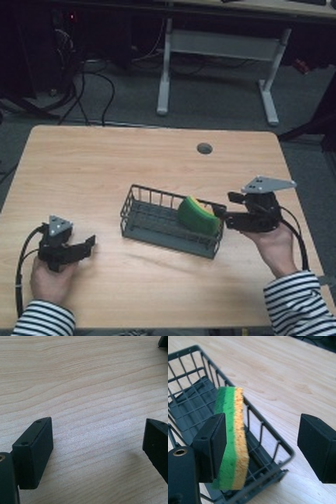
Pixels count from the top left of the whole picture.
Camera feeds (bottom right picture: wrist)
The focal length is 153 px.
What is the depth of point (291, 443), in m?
0.253
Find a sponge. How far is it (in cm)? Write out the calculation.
Position in the image: (236, 427)
Endpoints: (230, 489), (232, 386)
Span in the image = sqrt((232 - 230)^2 + (489 - 386)^2) = 103 px
Actual span ≈ 9.9 cm
Depth = focal length * actual span / span in the image = 153 * 9.9 / 103 = 14.7 cm
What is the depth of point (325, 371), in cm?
36.0
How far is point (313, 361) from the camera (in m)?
0.383
